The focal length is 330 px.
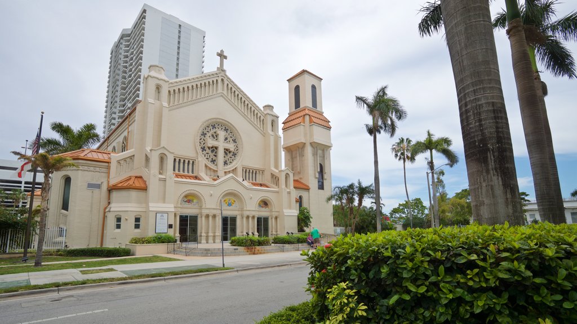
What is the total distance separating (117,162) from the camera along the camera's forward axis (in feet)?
94.9

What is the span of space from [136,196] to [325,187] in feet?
75.1

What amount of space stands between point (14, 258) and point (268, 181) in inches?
866

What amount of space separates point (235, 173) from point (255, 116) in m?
7.44

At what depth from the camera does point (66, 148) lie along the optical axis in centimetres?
4075

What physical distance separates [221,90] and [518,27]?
28.2m

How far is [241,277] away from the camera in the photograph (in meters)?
13.0

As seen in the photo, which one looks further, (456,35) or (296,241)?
(296,241)

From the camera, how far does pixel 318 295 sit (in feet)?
14.9

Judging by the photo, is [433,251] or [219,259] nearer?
[433,251]

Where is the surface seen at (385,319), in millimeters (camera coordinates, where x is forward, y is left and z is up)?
(3818, -1110, -1810)

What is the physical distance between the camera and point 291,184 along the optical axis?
36344 mm

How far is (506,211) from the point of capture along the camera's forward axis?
541cm

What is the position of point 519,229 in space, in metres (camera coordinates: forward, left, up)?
(3.82, -2.65, -0.78)

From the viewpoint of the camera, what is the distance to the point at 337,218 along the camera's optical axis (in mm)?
62281

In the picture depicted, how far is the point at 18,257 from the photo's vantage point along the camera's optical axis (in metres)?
20.7

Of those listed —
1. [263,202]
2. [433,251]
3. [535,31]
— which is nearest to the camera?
[433,251]

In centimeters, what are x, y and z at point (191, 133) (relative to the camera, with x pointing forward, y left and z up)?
(3178, 930, 272)

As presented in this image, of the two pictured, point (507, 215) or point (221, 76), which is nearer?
point (507, 215)

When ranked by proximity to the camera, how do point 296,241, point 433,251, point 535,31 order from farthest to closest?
point 296,241
point 535,31
point 433,251

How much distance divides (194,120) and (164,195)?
854 cm

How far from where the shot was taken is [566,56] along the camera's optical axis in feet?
46.6

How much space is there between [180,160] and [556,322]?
30.4 metres
